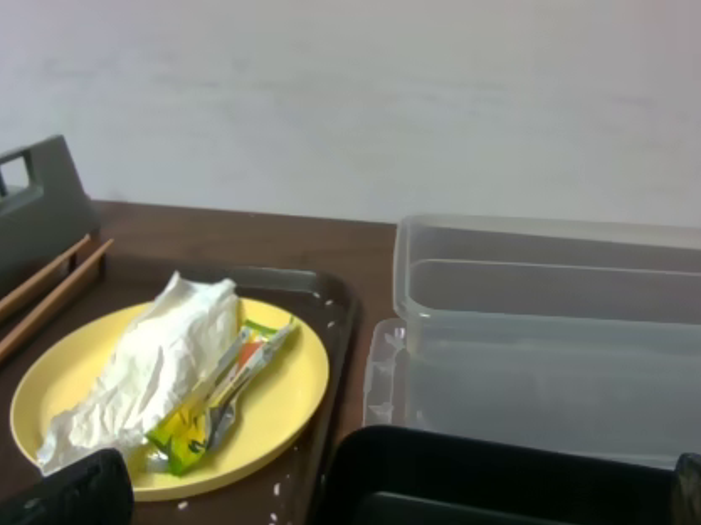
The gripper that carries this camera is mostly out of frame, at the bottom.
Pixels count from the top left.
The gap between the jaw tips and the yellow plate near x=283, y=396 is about 268mm.
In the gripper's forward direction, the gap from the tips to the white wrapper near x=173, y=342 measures 233mm.
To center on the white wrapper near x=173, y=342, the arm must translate left.
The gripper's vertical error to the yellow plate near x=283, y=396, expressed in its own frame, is 131mm down.
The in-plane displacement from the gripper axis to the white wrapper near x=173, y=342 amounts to 141mm left and 98mm down.
